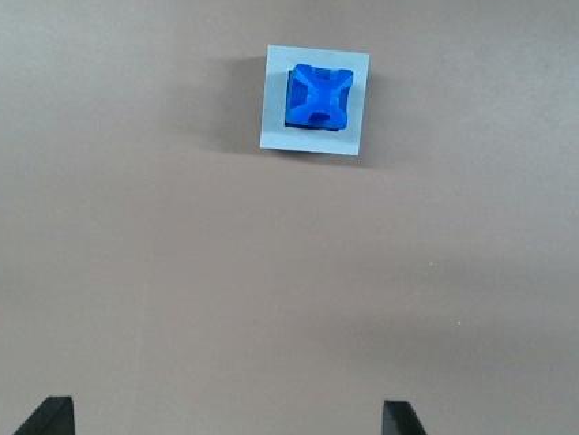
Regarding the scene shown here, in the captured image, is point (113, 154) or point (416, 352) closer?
point (113, 154)

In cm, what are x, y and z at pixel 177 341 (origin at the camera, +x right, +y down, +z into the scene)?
(-12.5, 13.9, 58.3)

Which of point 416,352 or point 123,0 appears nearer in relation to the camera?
point 123,0

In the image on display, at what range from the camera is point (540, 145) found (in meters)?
0.572

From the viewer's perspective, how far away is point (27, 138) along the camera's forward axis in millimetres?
531

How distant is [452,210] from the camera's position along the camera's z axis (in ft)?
1.896

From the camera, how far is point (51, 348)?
1.883ft

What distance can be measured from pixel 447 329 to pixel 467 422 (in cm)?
12.2

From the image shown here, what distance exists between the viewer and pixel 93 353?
0.579m

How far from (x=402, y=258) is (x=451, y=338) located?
0.373ft

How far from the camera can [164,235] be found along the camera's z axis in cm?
56.0

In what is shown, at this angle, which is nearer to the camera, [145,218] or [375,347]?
[145,218]

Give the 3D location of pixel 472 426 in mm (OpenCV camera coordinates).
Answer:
(216, 248, 627)

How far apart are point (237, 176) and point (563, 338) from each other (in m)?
0.419

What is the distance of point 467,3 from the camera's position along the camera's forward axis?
53.8cm

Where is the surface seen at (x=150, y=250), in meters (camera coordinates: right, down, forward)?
(-0.150, 0.035, 0.562)

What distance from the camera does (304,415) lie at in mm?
611

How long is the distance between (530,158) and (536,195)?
0.135 feet

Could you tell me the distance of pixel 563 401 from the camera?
629 mm

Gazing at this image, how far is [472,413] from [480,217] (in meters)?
0.236

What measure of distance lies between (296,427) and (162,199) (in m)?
0.307
